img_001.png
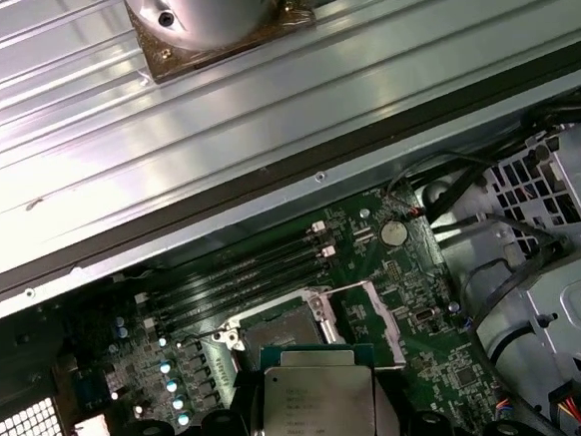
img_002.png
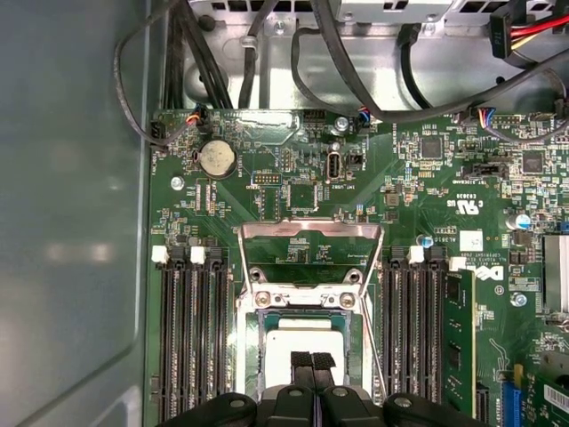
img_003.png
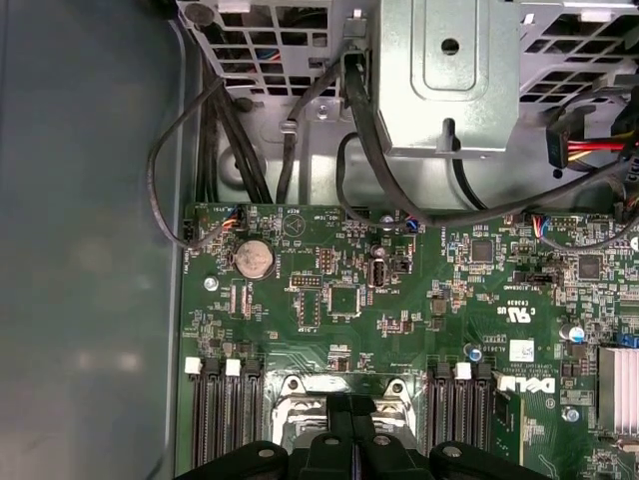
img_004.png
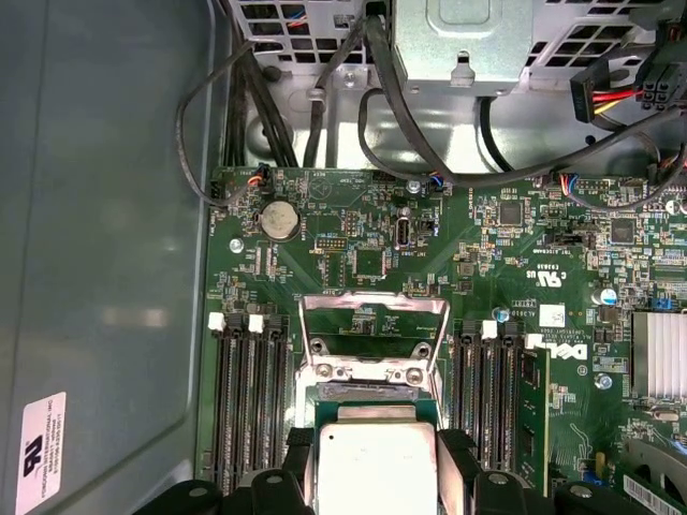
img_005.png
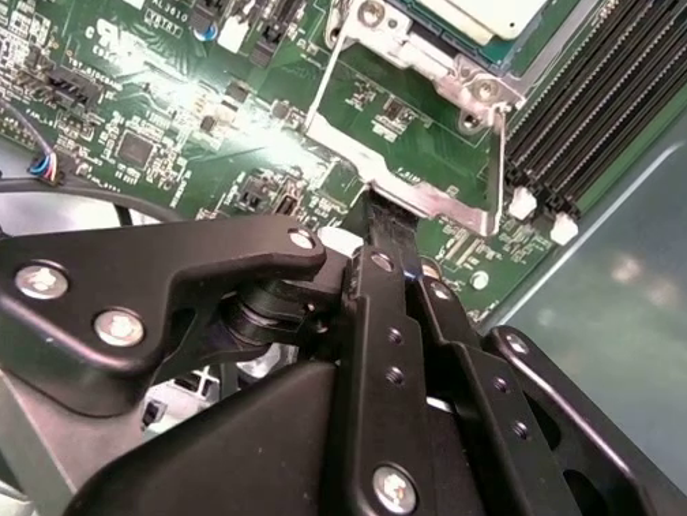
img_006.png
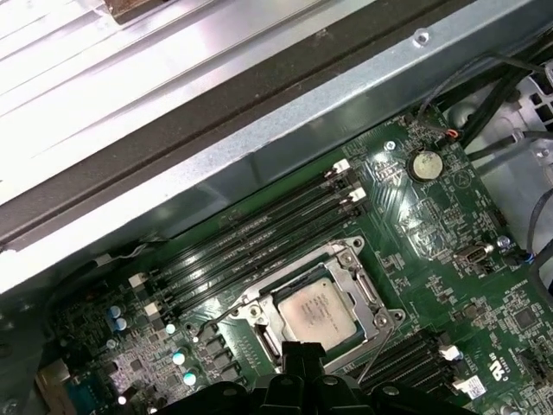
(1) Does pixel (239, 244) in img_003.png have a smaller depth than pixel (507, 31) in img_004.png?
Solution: No
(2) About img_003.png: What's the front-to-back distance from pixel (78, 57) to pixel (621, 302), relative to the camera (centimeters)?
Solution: 8.5
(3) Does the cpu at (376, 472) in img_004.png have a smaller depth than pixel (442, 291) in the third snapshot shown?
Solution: Yes
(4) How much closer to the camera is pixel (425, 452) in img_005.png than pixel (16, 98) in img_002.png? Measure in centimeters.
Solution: 3.5
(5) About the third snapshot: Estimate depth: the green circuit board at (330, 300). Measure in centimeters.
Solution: 21.3
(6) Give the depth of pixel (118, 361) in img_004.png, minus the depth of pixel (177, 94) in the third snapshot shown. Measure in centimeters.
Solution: -4.9
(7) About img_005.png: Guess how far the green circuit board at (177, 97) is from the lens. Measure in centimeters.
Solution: 19.1
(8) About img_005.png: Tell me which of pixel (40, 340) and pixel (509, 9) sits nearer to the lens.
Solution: pixel (40, 340)
